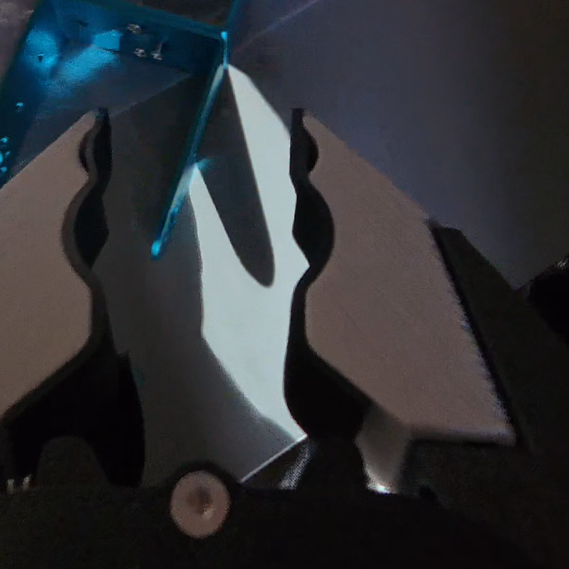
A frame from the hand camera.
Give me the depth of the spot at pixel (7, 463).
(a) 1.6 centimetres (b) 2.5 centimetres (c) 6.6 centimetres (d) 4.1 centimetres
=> (c) 6.6 centimetres
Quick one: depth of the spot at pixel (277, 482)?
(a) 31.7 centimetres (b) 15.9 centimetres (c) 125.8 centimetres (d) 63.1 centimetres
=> (b) 15.9 centimetres
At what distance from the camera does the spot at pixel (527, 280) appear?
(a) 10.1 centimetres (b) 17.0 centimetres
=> (b) 17.0 centimetres
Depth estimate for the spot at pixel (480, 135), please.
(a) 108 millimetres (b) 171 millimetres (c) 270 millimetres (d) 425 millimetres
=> (b) 171 millimetres
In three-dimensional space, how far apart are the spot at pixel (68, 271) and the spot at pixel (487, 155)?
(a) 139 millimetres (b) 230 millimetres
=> (a) 139 millimetres
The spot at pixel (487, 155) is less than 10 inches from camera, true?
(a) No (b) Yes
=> (b) Yes
